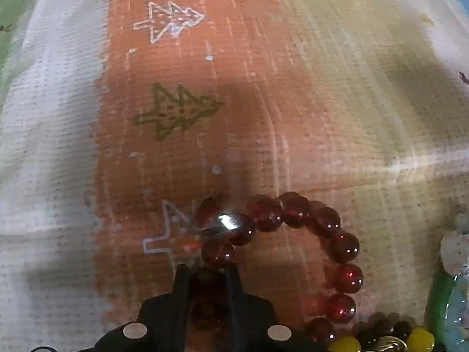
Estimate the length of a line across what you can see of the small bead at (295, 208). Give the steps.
Actual size ≈ 1.5 cm
Endpoints: (291, 192), (300, 227)
Size in the image = sqrt((300 - 291)^2 + (227 - 192)^2) = 36 px
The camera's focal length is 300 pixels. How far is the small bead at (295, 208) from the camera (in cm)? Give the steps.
Depth = focal length * actual size / size in the image = 300 * 1.5 / 36 = 12.5 cm
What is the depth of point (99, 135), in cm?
13.6
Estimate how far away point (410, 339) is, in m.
0.10
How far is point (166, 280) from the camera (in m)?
0.12
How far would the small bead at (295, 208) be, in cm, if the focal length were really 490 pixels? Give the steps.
Depth = focal length * actual size / size in the image = 490 * 1.5 / 36 = 20.4 cm
